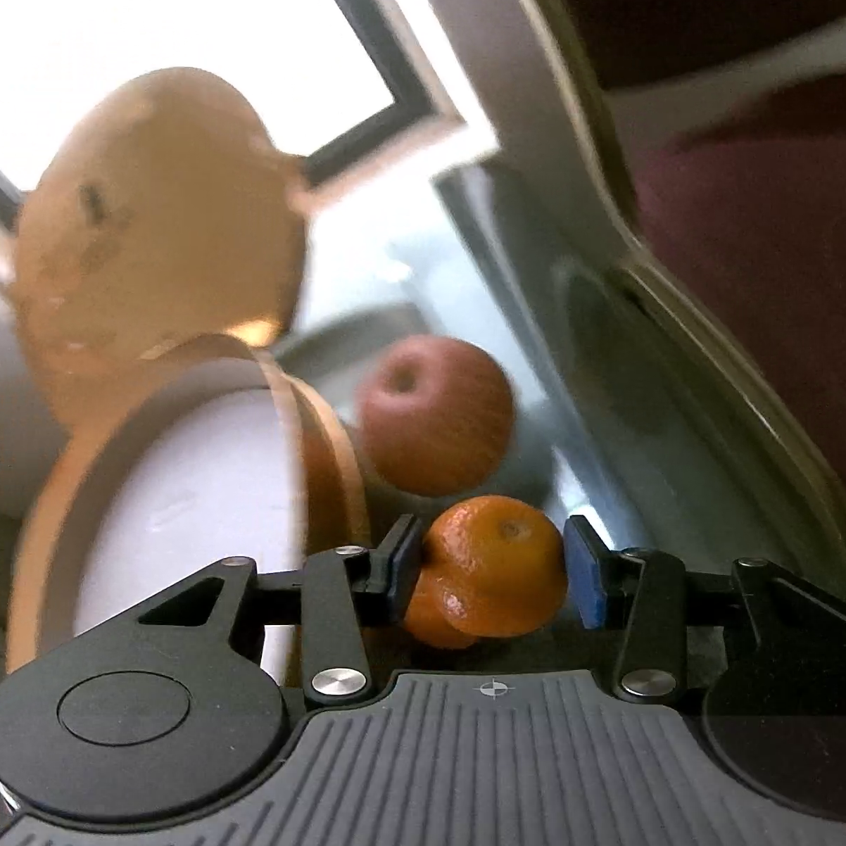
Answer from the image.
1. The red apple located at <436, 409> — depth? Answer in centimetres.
approx. 22.4 cm
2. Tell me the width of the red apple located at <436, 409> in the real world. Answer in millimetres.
approx. 71 mm
